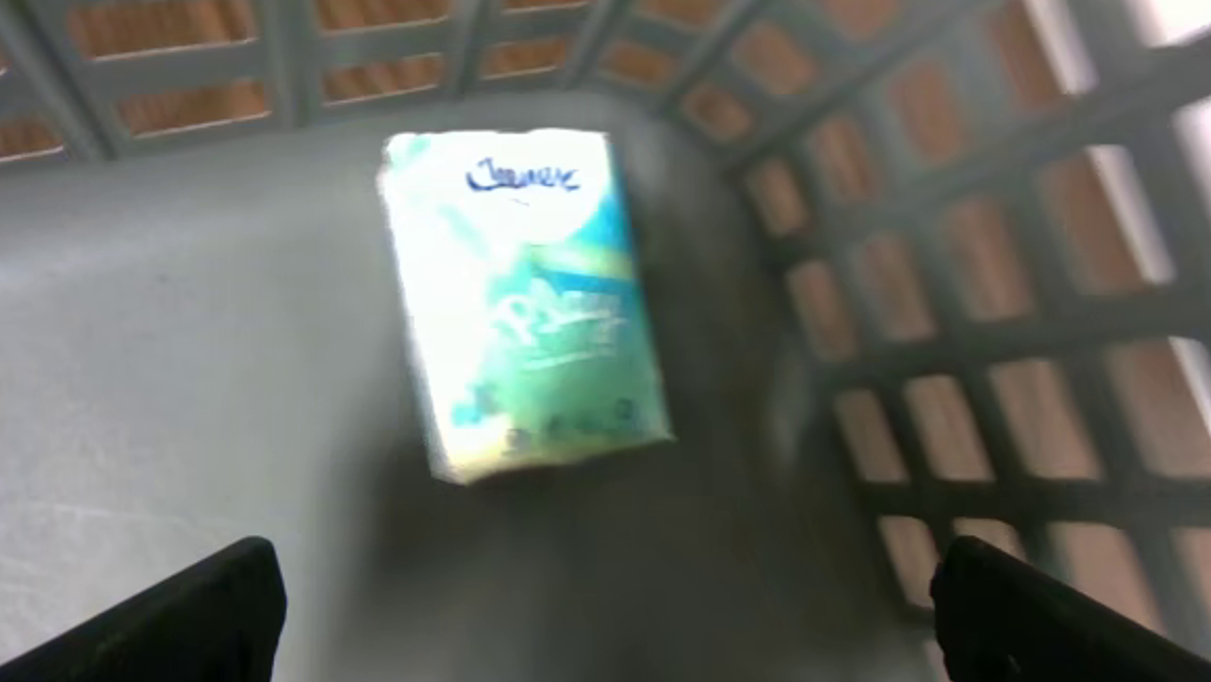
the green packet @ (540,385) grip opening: 5 cm
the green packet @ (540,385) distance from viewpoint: 15 cm
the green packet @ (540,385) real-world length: 7 cm
